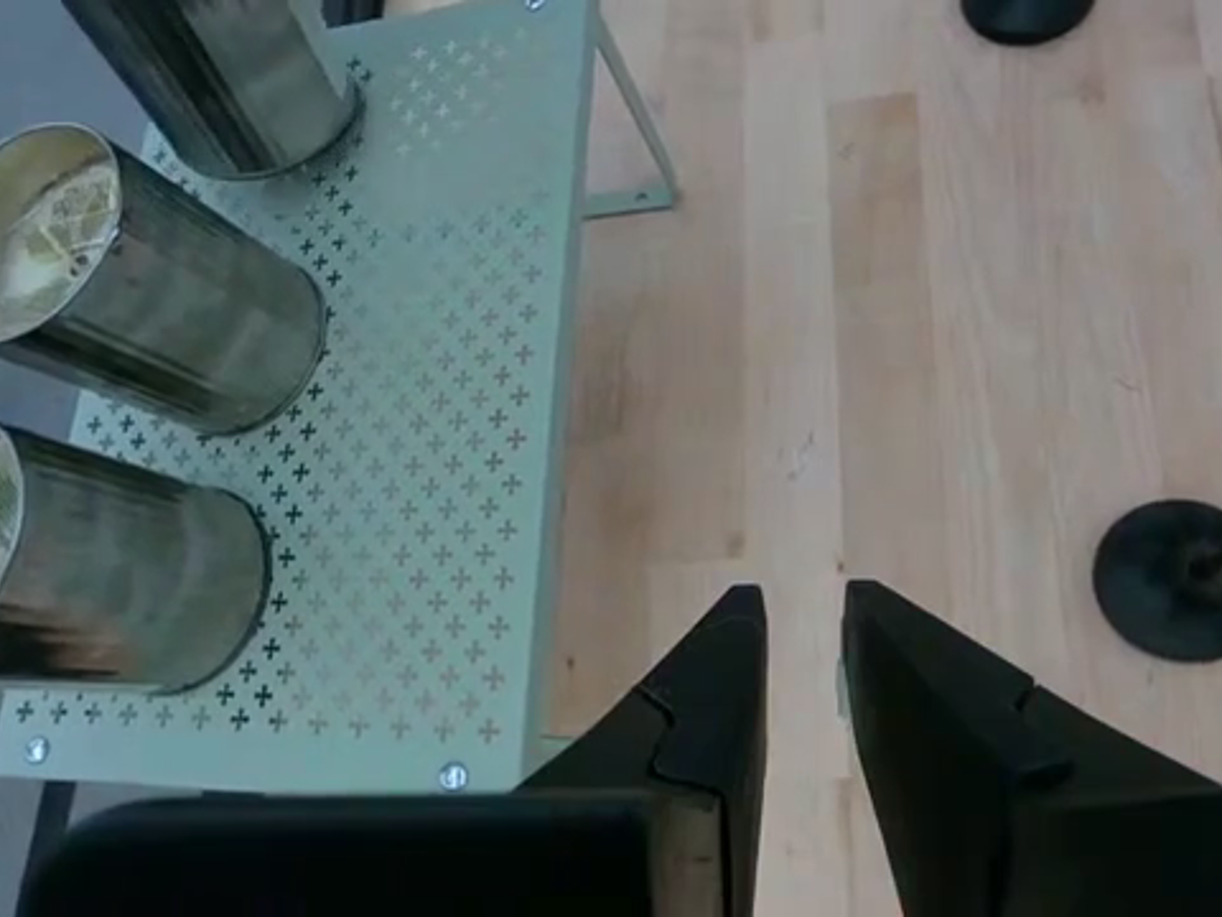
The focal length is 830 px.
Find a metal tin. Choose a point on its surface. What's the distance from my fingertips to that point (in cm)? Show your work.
Where the fingertips would meet: at (795, 611), depth ≈ 11.0 cm
Metal tin: at (184, 329), depth ≈ 26.4 cm
Forward = object depth - fingertip depth = 26.4 - 11.0 = 15.4 cm
Right of the fingertips ≈ -18.3 cm
Down from the fingertips ≈ -6.3 cm
Distance = √(forward² + right² + down²) = √(15.4² + (-18.3)² + (-6.3)²) = 24.7 cm
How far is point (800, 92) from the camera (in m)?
0.464
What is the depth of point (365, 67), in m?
0.351
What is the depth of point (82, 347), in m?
0.247
